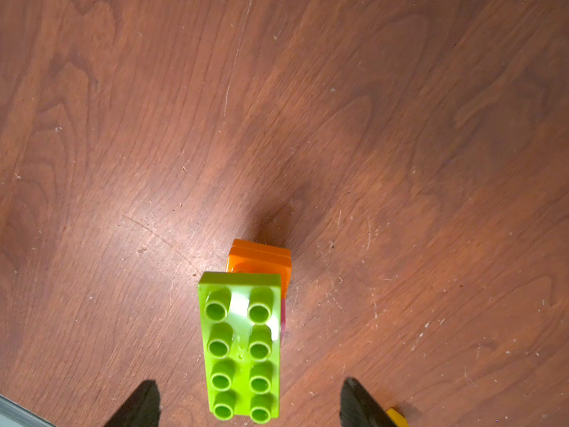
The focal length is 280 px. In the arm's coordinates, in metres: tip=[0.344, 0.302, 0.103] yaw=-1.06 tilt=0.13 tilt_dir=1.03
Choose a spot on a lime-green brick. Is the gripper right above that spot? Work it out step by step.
Lime-green brick: at (238, 298)
Going straight down, the gripper lands at: (257, 341)
Offset right in the picture ≈ -0.009 m
Offset up in the picture ≈ 0.017 m
Picture right, in the arm's axes = (cos(yaw), sin(yaw)) = (cos(-1.06), sin(-1.06)) = (0.489, -0.872)
Picture up, in the arm's axes = (-sin(yaw), cos(yaw)) = (0.872, 0.489)
Move = offset right × picture right + offset up × picture up = -0.009 × (0.489, -0.872) + 0.017 × (0.872, 0.489) = (0.010, 0.016) m
Goal = tip + move = (0.344, 0.302) + (0.010, 0.016) = (0.354, 0.318) m
Distance to move = √(0.010² + 0.016²) = 0.019 m
Lined up (within 0.02 m)? 0.019 < 0.02, so yes
